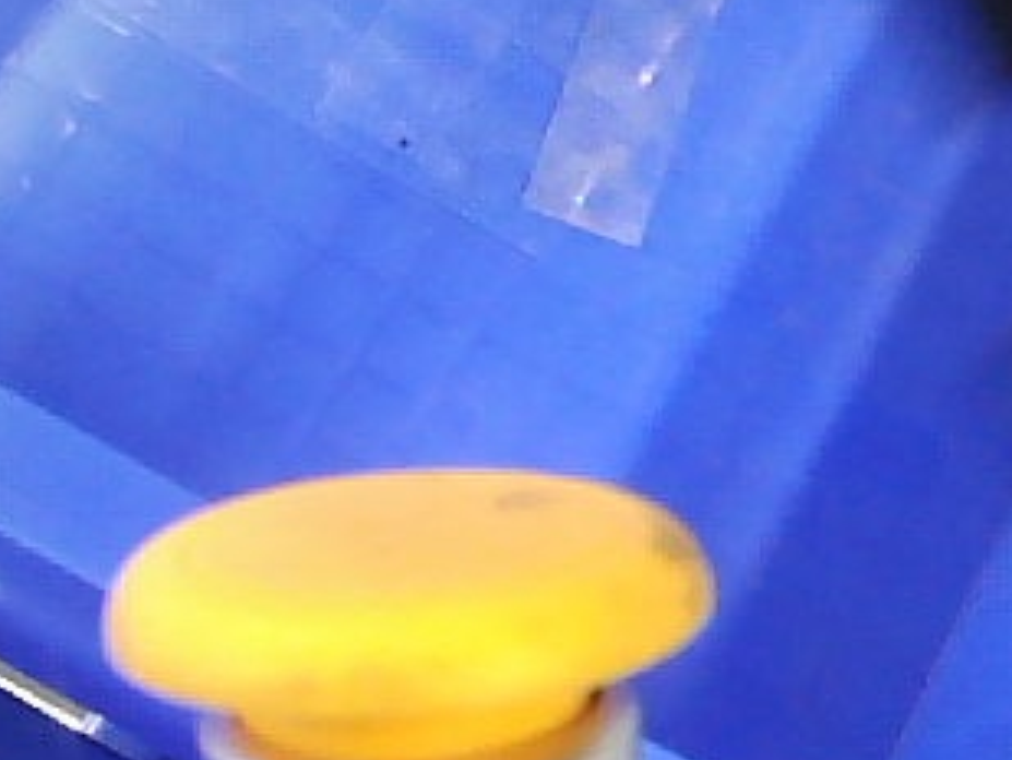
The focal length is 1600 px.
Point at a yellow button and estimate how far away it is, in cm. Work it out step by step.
Pixel: (411, 627)
Edges: (106, 624), (702, 624)
Size in the image = 702 - 106 = 596 px
Physical size ≈ 3.4 cm
Distance = focal length * physical size / size in the image = 1600 * 3.4 / 596 = 9.1 cm
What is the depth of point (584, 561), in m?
0.089
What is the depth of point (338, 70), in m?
0.391
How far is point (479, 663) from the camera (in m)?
0.085
